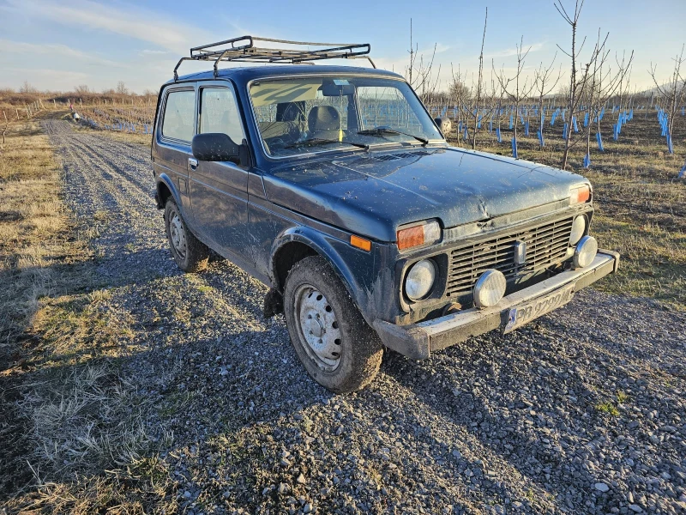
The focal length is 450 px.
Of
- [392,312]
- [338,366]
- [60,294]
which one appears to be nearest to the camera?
[392,312]

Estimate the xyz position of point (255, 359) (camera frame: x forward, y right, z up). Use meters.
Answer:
(3.61, -0.70, -0.81)

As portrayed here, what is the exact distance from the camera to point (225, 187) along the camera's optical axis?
12.8 feet

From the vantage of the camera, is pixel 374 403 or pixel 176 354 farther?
pixel 176 354

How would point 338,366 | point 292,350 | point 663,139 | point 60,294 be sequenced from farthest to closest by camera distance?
point 663,139 → point 60,294 → point 292,350 → point 338,366

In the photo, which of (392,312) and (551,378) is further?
(551,378)

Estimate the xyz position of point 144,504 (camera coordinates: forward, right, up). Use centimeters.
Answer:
(232, -102, -127)

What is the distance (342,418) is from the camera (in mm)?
2908

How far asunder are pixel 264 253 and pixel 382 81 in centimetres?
207

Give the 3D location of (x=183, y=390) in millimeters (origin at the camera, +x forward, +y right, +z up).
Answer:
(3232, -1138, -954)

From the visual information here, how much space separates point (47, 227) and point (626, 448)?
8524 mm

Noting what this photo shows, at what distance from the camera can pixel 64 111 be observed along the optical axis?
62.6m

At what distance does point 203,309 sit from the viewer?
4527 millimetres

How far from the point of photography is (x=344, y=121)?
152 inches

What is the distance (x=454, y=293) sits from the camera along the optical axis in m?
2.73

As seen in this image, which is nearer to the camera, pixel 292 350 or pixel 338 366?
pixel 338 366

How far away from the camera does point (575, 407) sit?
114 inches

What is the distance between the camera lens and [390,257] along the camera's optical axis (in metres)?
2.45

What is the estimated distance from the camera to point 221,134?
338 centimetres

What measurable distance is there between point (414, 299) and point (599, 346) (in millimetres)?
1954

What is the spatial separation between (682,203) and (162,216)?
9.81 m

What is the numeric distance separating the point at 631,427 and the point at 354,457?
1678 mm

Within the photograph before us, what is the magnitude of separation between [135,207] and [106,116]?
55.5m
